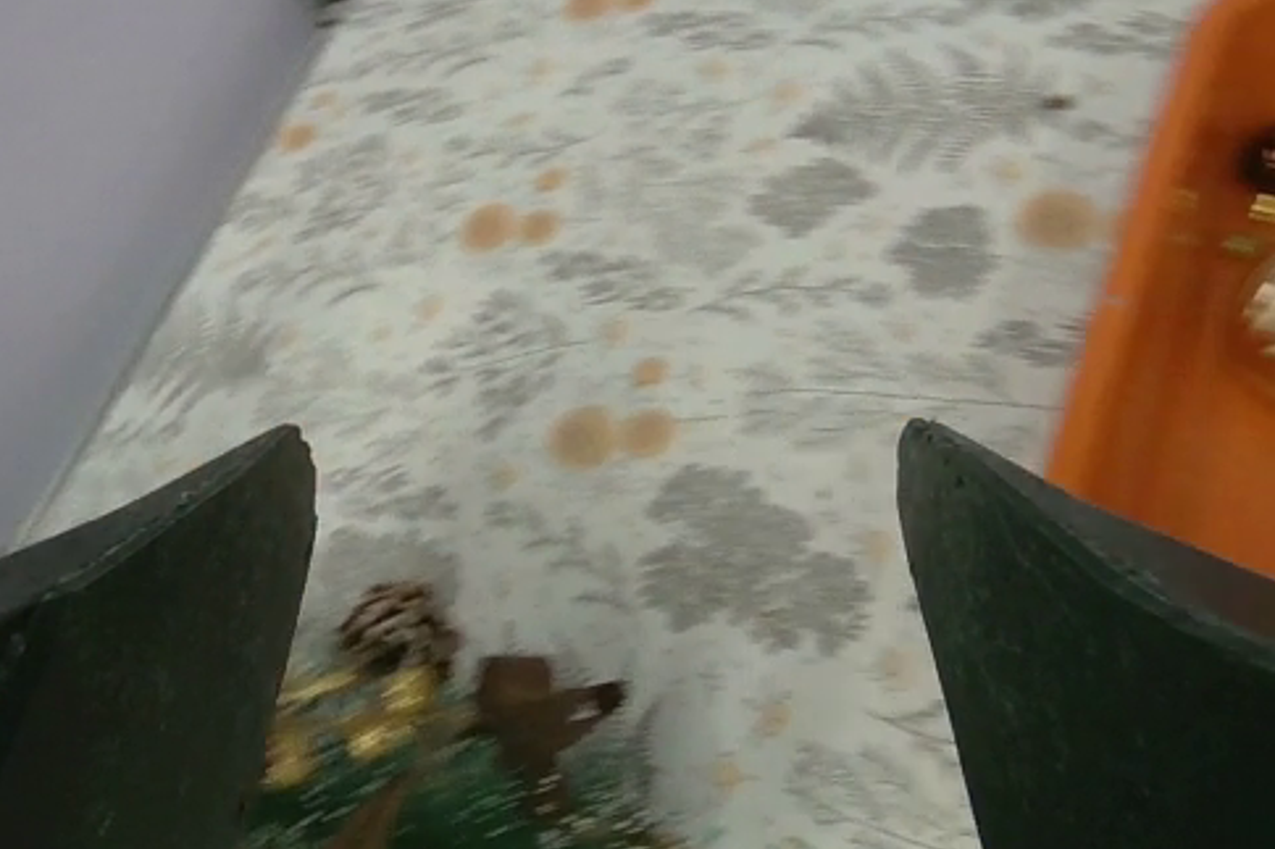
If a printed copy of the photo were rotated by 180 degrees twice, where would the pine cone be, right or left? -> left
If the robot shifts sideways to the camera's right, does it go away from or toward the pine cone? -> away from
